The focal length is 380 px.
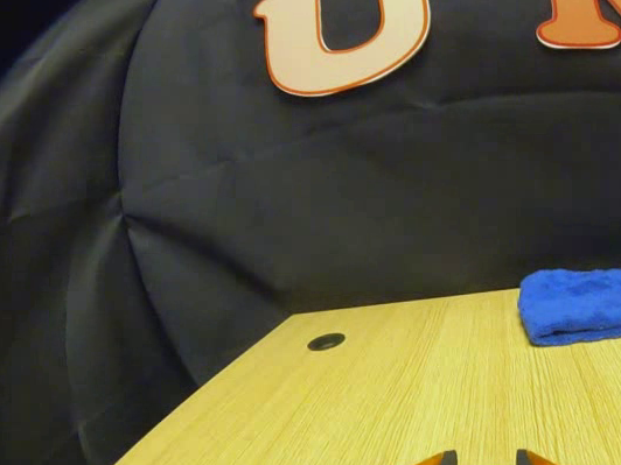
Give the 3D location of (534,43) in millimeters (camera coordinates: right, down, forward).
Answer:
(250, -313, 388)

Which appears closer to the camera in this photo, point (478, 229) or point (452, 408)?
point (452, 408)

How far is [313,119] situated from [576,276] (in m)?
0.489

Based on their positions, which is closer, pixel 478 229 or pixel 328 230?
pixel 478 229

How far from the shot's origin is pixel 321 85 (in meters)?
0.564

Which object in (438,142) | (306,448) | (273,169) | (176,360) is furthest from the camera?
(176,360)

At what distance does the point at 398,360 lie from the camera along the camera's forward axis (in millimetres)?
408

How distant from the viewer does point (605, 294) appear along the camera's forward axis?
0.346m

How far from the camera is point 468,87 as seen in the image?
0.455 m

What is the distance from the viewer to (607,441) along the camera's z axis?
152 millimetres

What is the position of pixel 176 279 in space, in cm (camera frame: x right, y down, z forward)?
(-27.1, 8.4, 70.7)

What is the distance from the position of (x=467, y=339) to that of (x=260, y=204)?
41.8cm

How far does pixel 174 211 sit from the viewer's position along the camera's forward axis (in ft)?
2.247

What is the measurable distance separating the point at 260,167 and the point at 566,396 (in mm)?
576

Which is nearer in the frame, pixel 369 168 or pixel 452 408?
pixel 452 408

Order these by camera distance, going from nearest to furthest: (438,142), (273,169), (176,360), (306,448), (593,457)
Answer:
(593,457), (306,448), (438,142), (273,169), (176,360)

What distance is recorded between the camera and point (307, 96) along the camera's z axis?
0.578 metres

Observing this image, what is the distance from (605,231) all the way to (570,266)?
0.272 feet

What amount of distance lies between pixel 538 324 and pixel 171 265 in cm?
64.3

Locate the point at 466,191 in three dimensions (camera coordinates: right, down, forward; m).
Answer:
(0.215, -0.071, 0.498)

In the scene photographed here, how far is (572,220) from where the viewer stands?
0.428 meters

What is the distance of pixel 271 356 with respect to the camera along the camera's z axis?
1.768 ft

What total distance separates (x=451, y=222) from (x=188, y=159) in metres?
0.485
